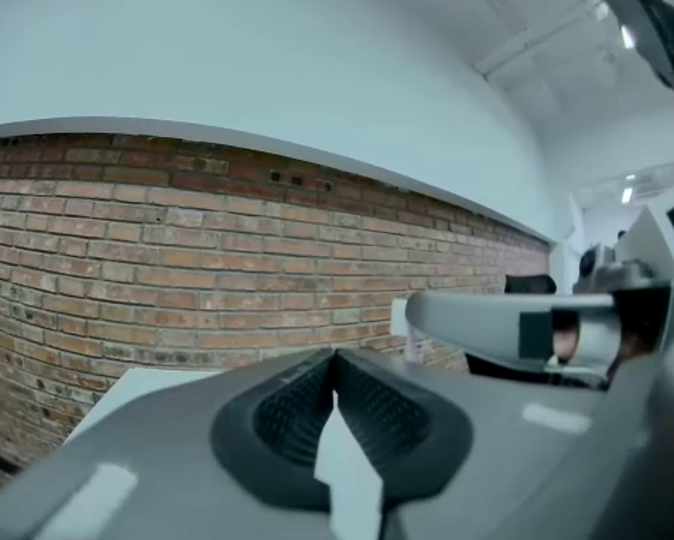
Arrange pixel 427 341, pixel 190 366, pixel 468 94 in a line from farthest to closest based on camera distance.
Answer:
pixel 468 94 > pixel 427 341 > pixel 190 366

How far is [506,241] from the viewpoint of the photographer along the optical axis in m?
1.32

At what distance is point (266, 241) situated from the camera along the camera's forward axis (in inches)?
24.17

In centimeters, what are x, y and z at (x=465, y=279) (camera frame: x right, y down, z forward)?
(68.3, 6.1, 105.2)

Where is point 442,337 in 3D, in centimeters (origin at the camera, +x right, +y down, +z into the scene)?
(5.4, 3.5, 10.3)

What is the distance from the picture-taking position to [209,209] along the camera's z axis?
21.17 inches

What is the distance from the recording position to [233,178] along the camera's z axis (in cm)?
56.2

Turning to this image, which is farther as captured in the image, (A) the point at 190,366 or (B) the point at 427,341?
(B) the point at 427,341

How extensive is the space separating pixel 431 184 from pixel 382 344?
2.119ft

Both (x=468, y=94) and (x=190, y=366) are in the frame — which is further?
(x=468, y=94)

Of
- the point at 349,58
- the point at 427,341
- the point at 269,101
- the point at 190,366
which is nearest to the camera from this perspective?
the point at 269,101

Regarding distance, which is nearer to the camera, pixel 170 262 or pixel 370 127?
pixel 170 262

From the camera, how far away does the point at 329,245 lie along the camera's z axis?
2.320 ft

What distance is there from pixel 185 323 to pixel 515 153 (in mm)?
2255

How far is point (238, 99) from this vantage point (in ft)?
1.42

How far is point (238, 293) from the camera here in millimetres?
580

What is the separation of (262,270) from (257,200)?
0.710 feet

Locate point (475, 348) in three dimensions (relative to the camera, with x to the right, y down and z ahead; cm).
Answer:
(6.6, 3.9, 9.1)

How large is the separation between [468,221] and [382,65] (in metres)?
0.91

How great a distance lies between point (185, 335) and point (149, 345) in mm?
115

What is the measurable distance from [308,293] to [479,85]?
1.93 metres

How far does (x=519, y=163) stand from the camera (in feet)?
4.24

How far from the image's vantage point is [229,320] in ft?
1.87
